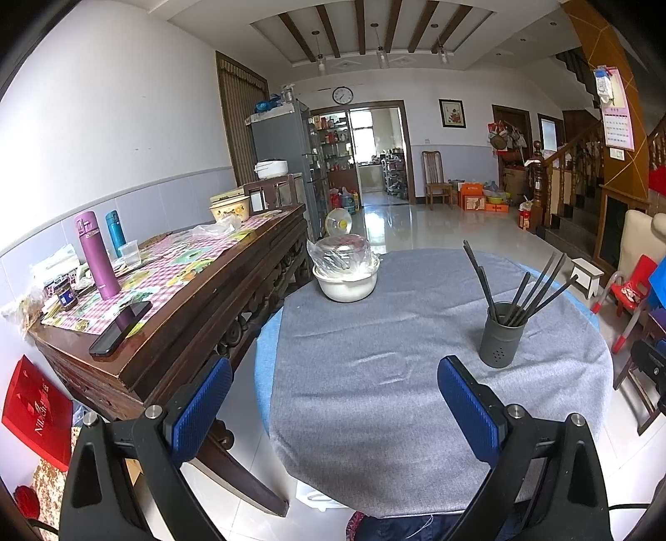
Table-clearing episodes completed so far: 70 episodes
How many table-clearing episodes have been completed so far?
A total of 70 episodes have been completed so far.

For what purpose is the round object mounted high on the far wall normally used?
It is normally used for telling the time.

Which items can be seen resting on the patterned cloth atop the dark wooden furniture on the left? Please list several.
Purple bottle, blue bottle, black phone, patterned bucket

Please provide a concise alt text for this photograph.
Robot grippers in a spacious home interior

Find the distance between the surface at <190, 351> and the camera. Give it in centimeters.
It's roughly 36.6 centimetres from the lens.

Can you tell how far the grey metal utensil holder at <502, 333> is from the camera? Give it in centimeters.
Roughly 35.2 centimetres from the viewpoint.

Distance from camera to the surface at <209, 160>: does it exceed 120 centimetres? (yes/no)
Yes

